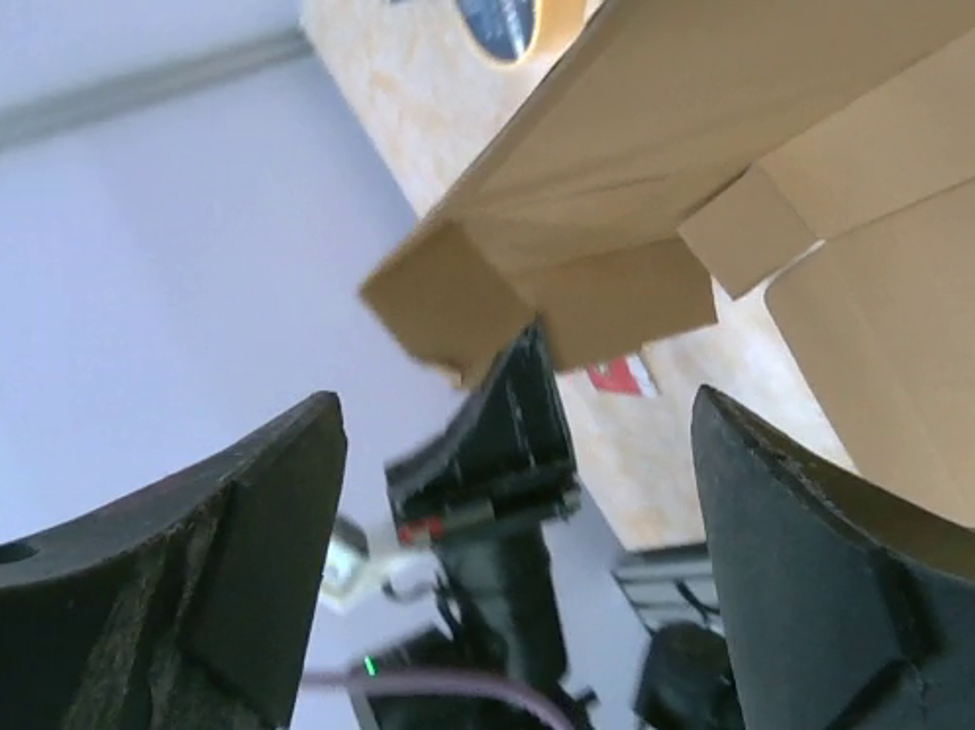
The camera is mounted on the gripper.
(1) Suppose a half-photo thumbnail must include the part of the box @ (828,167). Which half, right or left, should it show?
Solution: right
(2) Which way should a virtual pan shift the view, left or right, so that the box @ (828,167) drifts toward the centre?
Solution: right
